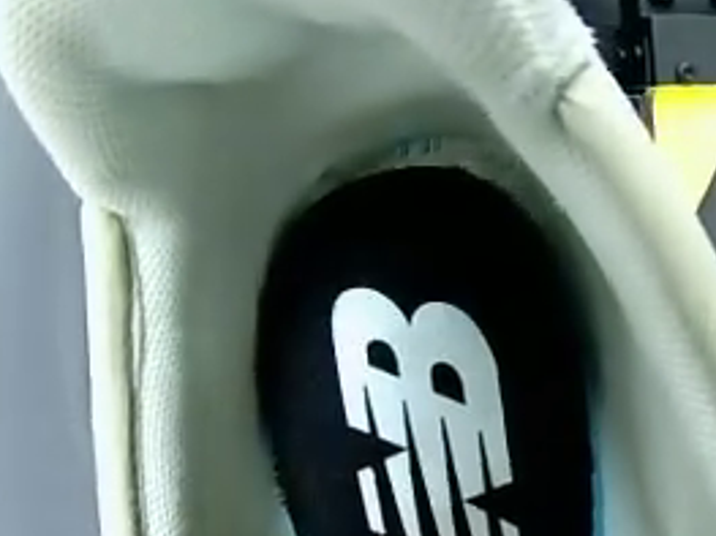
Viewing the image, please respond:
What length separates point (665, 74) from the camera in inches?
3.24

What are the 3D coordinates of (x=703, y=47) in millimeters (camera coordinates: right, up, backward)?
(54, 41, -80)

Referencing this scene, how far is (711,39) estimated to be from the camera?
79 millimetres

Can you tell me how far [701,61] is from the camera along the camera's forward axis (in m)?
0.080

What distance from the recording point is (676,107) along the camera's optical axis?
85mm

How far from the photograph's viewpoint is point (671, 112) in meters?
0.086

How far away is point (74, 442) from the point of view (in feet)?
0.588

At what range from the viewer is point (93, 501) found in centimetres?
17.2

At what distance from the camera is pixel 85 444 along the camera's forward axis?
0.177 m

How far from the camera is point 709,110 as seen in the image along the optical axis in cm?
8.4
